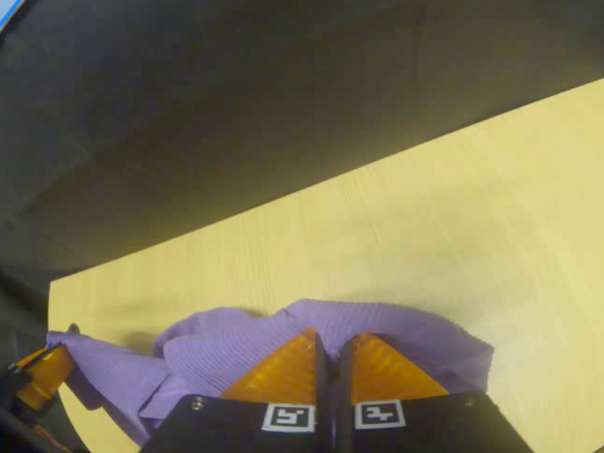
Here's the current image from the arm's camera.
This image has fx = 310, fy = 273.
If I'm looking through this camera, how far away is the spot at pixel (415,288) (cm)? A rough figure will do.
26 cm

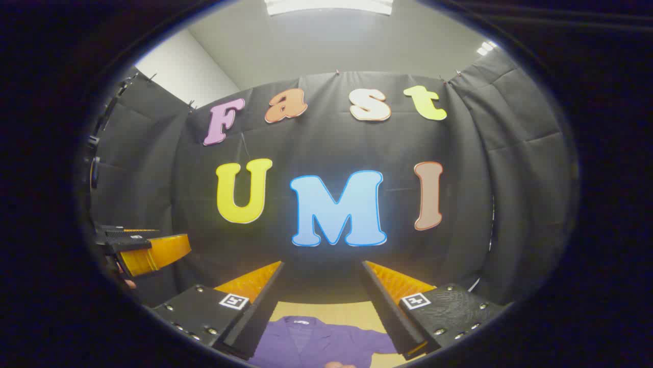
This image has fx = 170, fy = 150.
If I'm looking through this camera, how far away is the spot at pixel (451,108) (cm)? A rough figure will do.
63 cm

